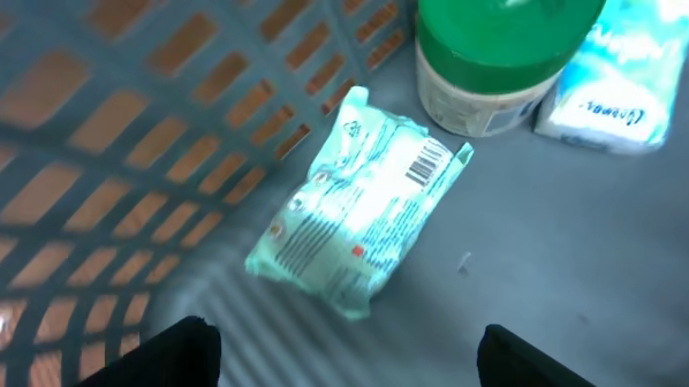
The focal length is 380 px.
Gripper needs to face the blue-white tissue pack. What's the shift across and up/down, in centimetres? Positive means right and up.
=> [+13.0, +4.7]
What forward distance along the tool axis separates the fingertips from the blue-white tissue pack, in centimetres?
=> 11.5
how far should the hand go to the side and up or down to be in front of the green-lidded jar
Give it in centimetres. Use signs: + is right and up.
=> [+5.9, +6.1]
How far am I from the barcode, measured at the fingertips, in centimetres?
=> 12.5
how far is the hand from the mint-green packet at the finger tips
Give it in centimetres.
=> 10.8
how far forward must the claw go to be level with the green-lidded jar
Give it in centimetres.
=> 7.9
